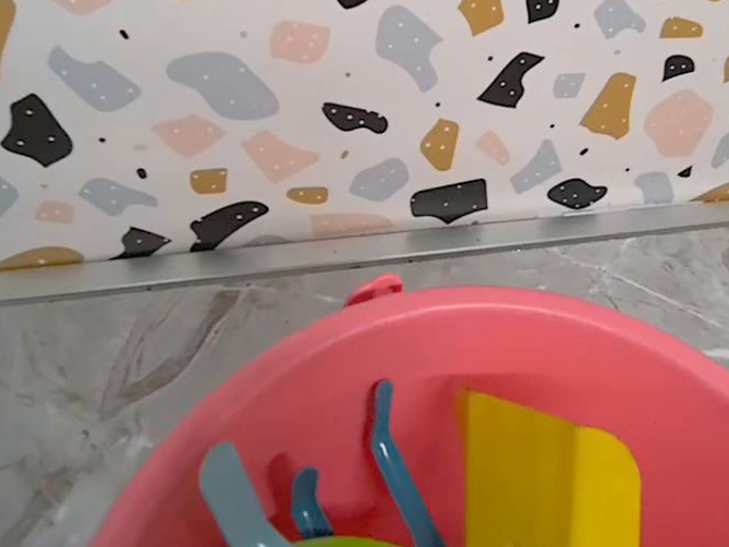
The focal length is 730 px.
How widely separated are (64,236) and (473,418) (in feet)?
1.05

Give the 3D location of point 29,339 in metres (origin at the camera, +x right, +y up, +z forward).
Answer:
(-0.170, -0.029, 0.432)

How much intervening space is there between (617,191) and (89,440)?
36.6 cm

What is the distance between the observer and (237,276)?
46.7 cm

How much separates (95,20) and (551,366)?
277 mm

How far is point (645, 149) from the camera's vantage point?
0.50 m

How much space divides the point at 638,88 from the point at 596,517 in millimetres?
336

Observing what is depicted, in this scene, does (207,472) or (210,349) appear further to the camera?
(210,349)

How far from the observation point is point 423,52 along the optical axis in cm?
41.4

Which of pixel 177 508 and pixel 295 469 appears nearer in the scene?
pixel 177 508

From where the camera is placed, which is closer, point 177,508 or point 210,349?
point 177,508

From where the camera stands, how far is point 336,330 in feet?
0.73

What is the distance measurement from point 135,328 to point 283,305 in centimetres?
7.9

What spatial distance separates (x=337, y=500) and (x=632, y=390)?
0.10 metres

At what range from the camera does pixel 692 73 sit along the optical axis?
0.46 meters

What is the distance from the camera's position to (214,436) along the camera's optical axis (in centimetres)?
20.5

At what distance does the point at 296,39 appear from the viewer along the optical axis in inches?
15.67

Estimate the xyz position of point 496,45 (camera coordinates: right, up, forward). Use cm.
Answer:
(8.0, 12.7, 41.8)

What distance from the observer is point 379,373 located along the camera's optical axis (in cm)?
23.5

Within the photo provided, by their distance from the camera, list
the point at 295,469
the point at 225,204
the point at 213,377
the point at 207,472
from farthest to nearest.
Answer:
the point at 225,204, the point at 213,377, the point at 295,469, the point at 207,472

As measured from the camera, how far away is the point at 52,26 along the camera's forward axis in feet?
1.23

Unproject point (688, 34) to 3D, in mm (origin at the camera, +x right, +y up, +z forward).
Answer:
(210, 144, 432)

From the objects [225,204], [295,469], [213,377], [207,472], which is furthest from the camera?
[225,204]
